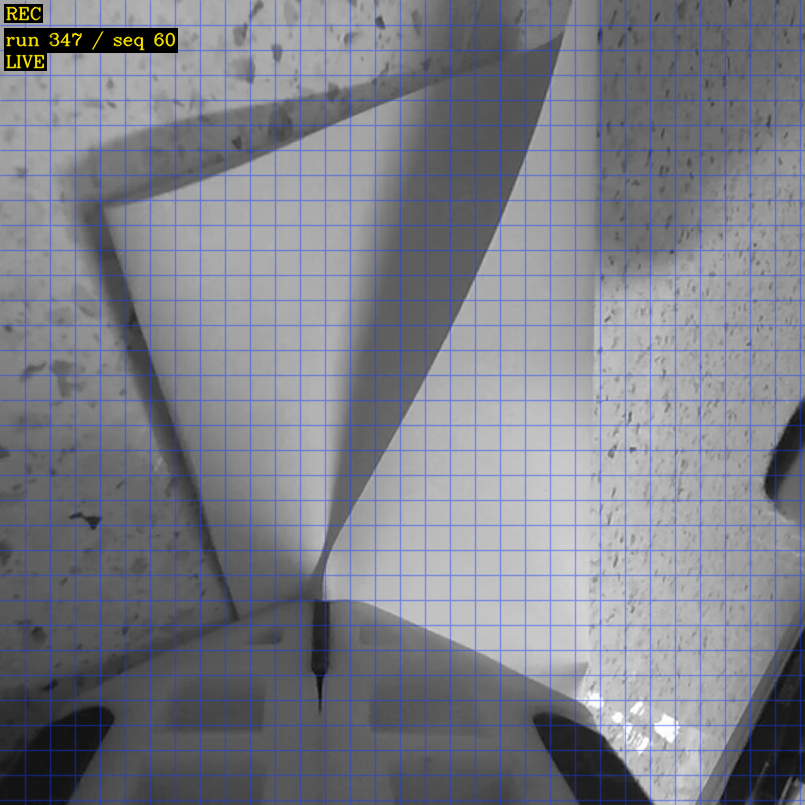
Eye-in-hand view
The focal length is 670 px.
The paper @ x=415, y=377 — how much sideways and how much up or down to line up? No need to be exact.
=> Right by 1 cm, up by 3 cm.
